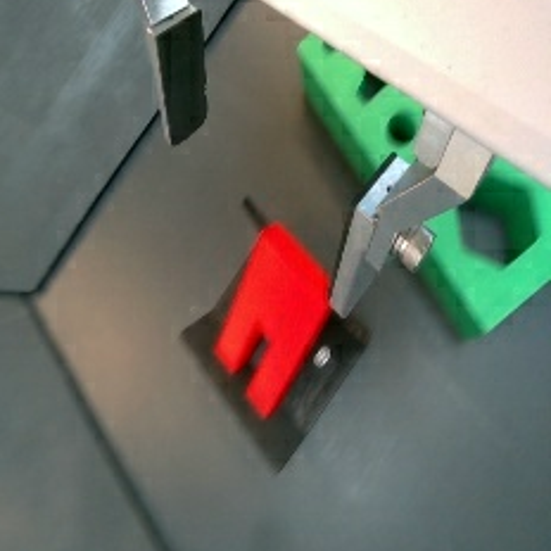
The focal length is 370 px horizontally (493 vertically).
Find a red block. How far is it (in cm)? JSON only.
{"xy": [281, 298], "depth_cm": 26.8}
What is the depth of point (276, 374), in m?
0.286
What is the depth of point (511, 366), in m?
0.283
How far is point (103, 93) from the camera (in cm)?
39.2
